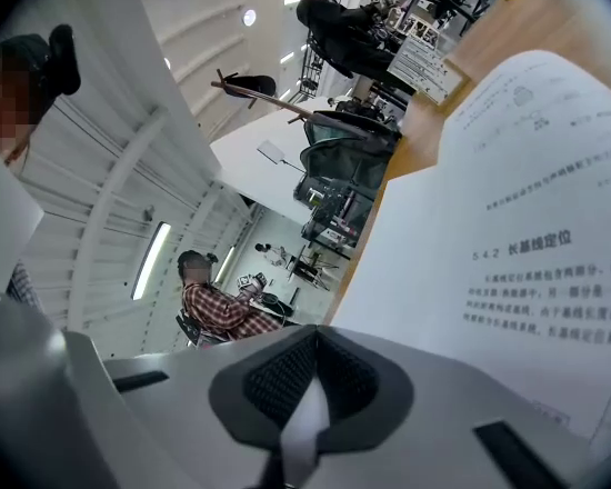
1. what is distance of the point at x=381, y=173 to the camera
Reply in plain English.
I'd say 0.70 metres.
2. I'd like to know which is nearer the camera: the point at x=301, y=196 or the point at x=443, y=181. Reply in plain English.
The nearer one is the point at x=443, y=181.
3. Give me the depth of the point at x=174, y=252. Reply in plain English.
2.84 metres, roughly.
4. Taking depth into account, what's the distance between the point at x=174, y=252 and the point at x=442, y=188? Reply in plain English.
Approximately 3.84 metres.
